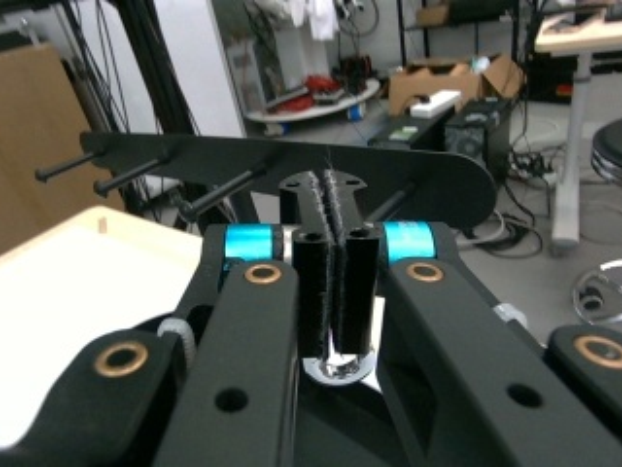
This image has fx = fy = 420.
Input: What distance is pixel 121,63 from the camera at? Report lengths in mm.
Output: 2003 mm
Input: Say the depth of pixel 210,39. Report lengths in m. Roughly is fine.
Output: 2.66 m
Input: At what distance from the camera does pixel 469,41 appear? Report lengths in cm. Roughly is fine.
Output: 291 cm
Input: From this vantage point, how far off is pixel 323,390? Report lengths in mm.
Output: 283 mm
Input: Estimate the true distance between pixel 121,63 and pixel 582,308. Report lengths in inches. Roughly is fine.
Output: 83 in
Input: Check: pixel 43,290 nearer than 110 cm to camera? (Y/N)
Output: Y
